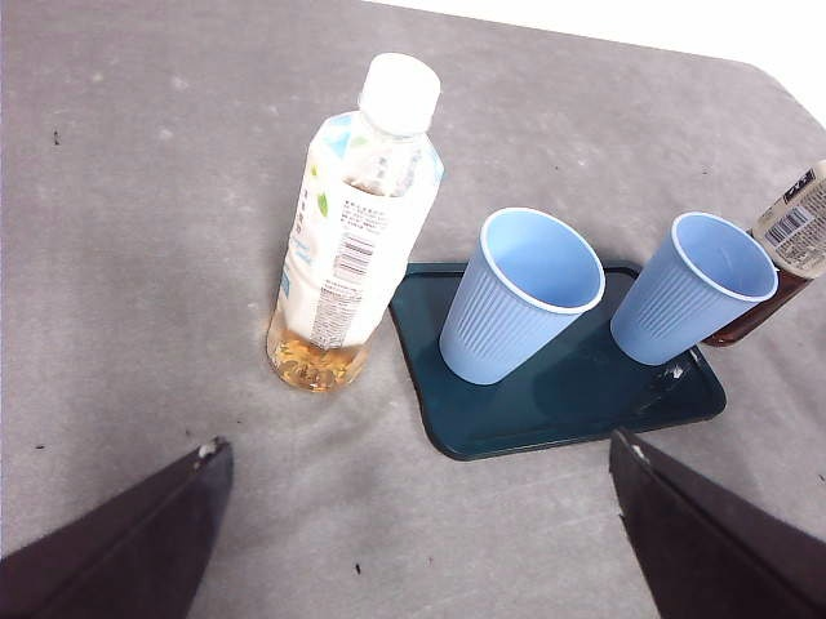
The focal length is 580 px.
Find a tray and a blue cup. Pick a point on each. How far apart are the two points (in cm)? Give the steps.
Tray: at (577, 390), depth ≈ 44.1 cm
Blue cup: at (532, 277), depth ≈ 40.6 cm
Difference in the image plane ≈ 9.2 cm
Depth difference = 44.1 - 40.6 = 3.5 cm
Straight-line distance = √(difference in the image plane² + depth difference²) = √(9.2² + 3.5²) = 9.8 cm
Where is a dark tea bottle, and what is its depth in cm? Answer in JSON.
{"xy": [790, 231], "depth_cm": 43.7}
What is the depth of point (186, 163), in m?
0.453
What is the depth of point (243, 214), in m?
0.442
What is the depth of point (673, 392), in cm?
47.1
